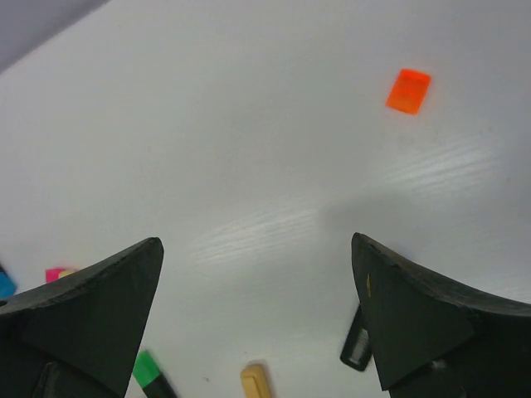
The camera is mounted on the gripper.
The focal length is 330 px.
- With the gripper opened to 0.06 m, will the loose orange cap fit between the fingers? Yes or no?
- Yes
